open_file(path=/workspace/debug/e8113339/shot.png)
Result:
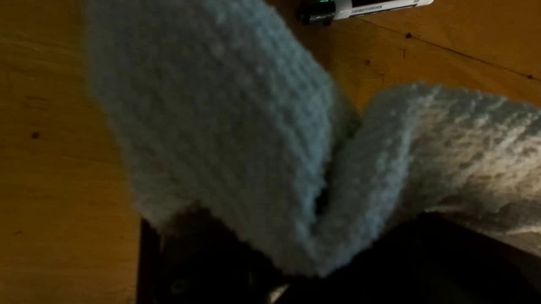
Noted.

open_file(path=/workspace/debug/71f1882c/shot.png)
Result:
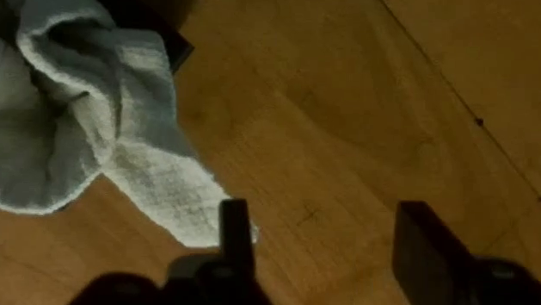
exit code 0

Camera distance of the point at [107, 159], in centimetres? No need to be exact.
21 cm
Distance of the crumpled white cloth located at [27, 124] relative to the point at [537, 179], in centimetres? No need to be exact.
32 cm
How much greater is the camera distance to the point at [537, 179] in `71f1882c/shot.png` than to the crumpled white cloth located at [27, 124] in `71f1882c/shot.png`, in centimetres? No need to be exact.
19 cm
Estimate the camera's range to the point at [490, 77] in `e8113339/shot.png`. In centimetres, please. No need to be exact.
29 cm
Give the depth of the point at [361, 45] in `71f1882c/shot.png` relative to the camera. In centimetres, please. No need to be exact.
37 cm
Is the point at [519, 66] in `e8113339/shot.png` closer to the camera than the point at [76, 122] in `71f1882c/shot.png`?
no
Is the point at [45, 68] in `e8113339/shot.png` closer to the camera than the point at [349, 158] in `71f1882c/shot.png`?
yes
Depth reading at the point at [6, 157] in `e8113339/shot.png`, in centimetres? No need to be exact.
20 cm
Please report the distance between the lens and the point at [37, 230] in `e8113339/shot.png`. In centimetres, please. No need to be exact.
21 cm
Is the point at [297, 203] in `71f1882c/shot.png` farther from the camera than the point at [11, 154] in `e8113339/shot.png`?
yes
